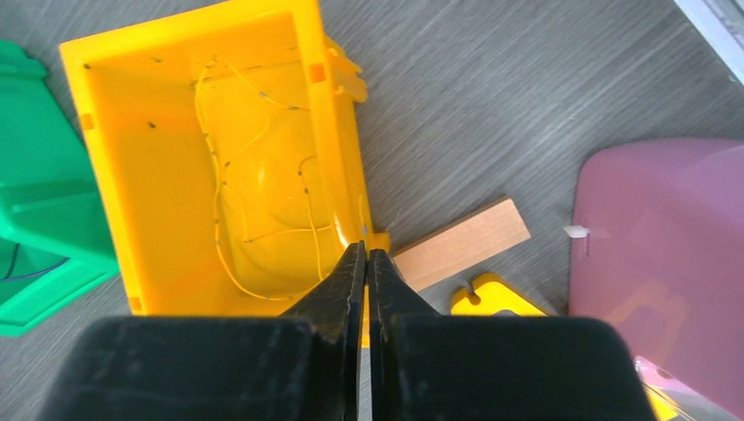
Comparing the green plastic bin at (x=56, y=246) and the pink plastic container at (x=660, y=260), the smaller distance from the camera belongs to the pink plastic container.
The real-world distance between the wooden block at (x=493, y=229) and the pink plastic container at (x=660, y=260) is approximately 8 centimeters.
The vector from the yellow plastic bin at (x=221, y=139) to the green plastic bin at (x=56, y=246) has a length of 11 centimeters.
